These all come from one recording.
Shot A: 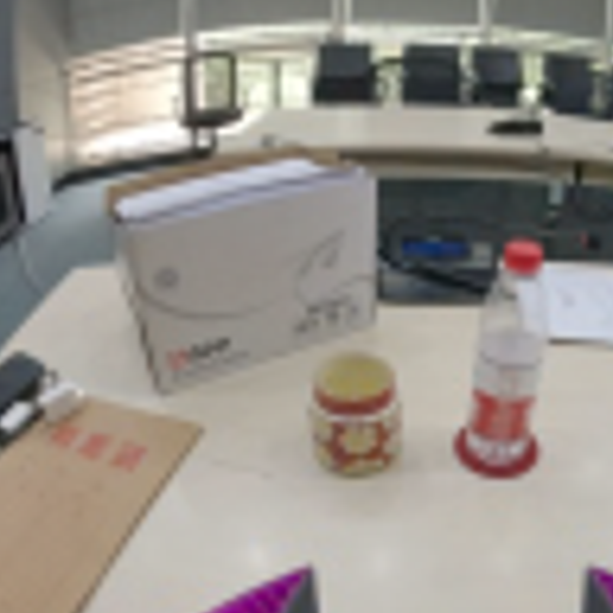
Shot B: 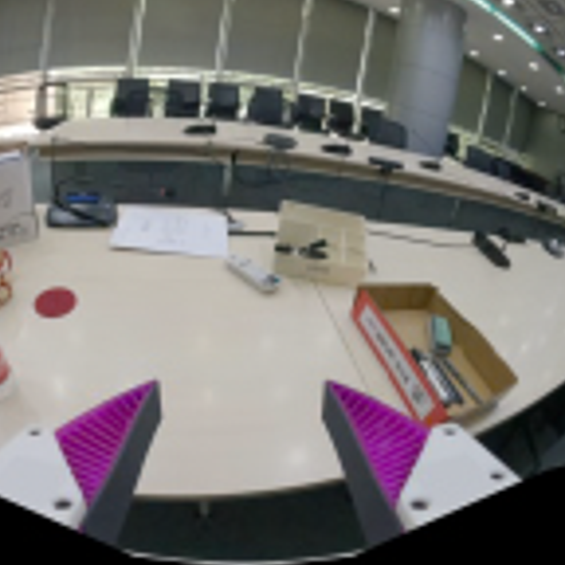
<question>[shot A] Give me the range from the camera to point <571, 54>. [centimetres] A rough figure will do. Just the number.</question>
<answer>479</answer>
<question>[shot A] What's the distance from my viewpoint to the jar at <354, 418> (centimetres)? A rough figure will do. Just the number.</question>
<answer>50</answer>
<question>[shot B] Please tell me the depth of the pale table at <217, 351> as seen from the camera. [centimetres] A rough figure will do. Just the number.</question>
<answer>56</answer>
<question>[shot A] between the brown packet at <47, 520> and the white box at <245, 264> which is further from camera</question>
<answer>white box</answer>
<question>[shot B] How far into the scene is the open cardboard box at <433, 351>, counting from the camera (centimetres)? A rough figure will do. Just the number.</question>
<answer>64</answer>
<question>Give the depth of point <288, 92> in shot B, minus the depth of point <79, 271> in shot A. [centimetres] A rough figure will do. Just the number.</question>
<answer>413</answer>
